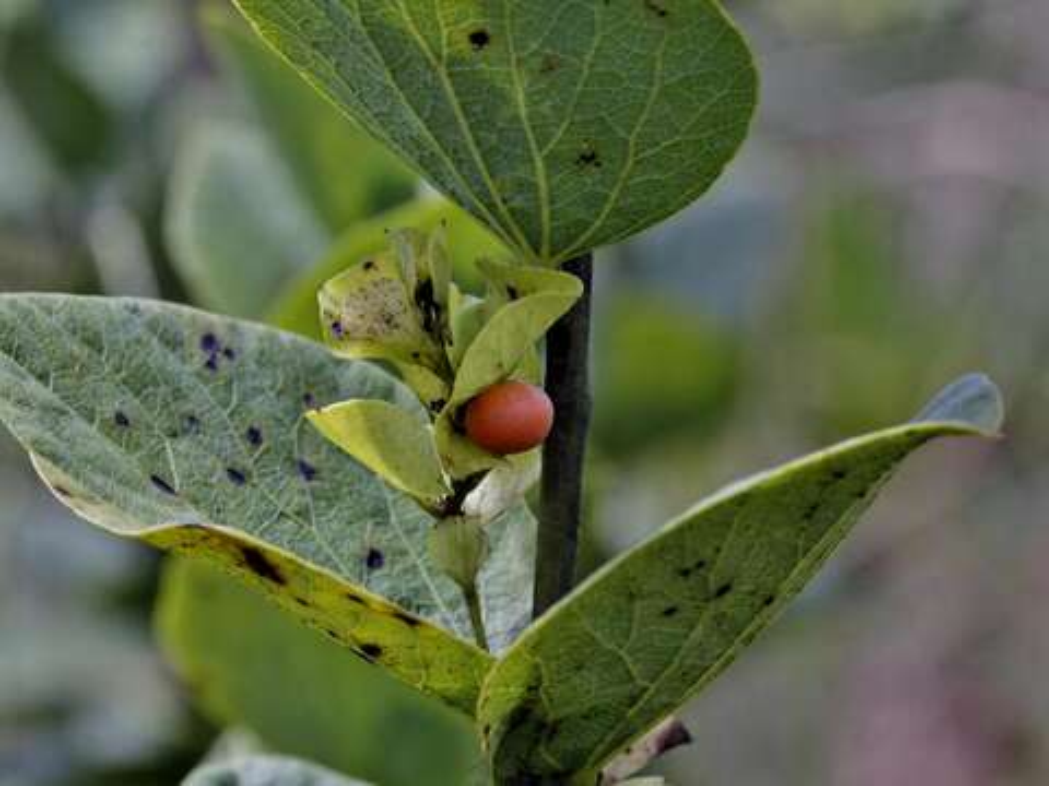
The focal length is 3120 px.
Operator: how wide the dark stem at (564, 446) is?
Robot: 0.2 cm
